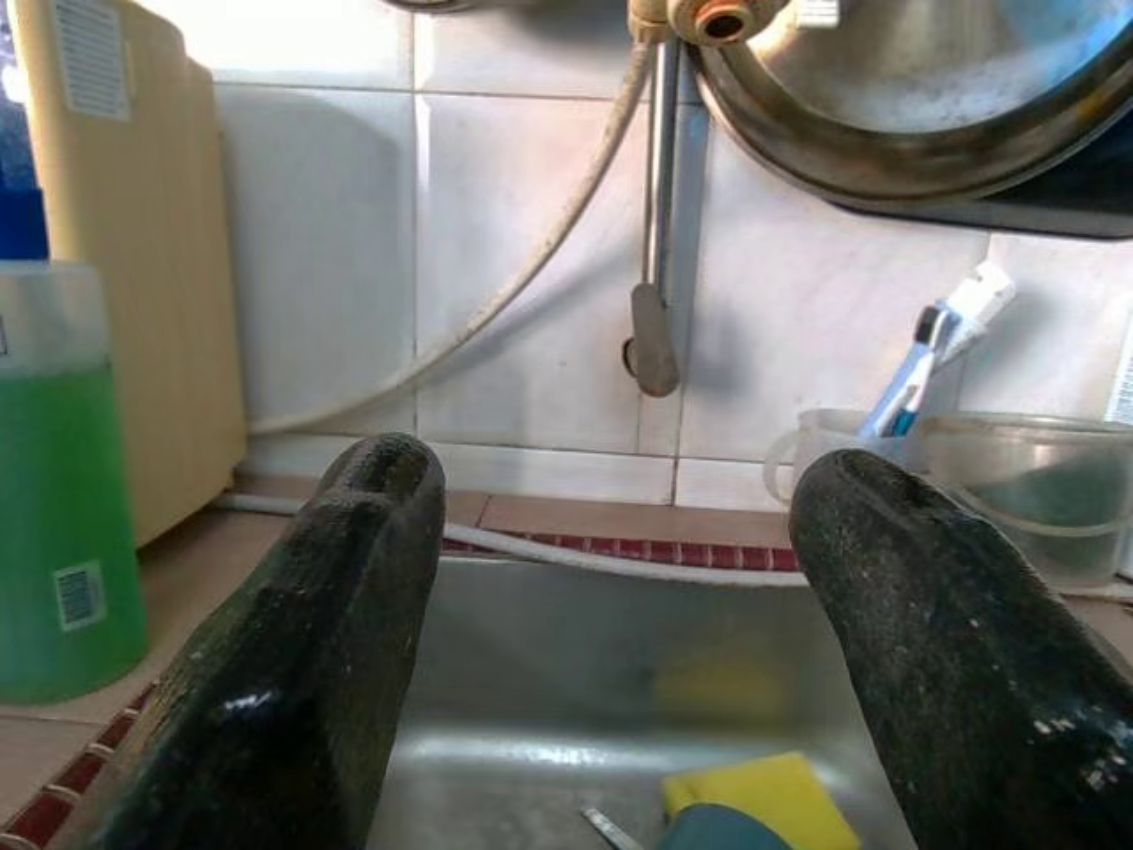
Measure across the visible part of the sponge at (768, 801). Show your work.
Actual span ≈ 10.2 cm
Endpoints: (666, 801), (832, 801)
Apparent span = 832 - 666 = 166 px
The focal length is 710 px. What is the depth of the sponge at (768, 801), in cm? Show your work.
Distance = focal length · actual span / apparent span = 710 · 10.2 / 166 = 43.6 cm
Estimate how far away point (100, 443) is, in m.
0.286
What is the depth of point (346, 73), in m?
0.473
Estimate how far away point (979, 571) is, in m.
0.068
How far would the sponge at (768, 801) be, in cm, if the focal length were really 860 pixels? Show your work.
Distance = focal length · actual span / apparent span = 860 · 10.2 / 166 = 52.8 cm
